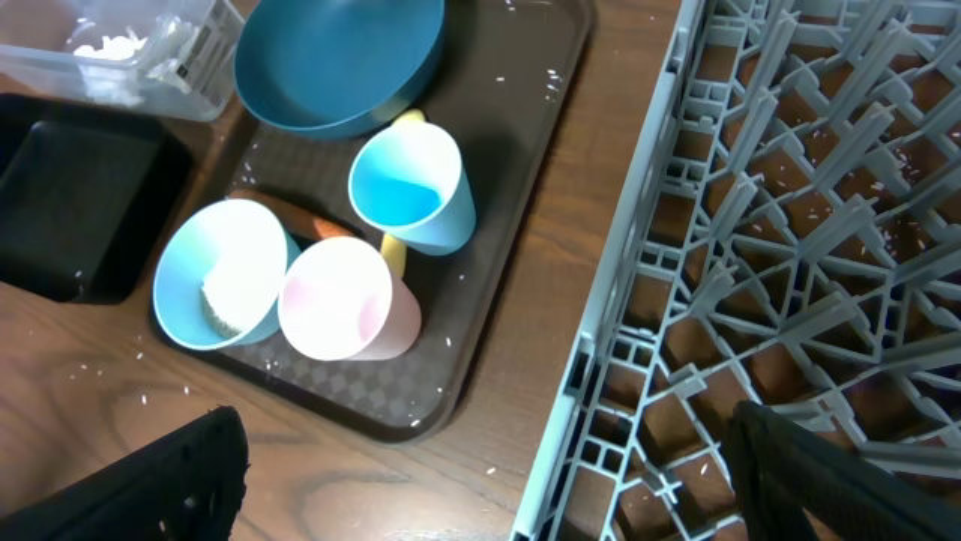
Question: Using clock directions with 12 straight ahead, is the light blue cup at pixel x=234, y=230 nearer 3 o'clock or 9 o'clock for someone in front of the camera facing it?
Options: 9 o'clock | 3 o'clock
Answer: 3 o'clock

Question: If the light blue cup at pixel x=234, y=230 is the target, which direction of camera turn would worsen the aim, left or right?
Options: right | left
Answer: right

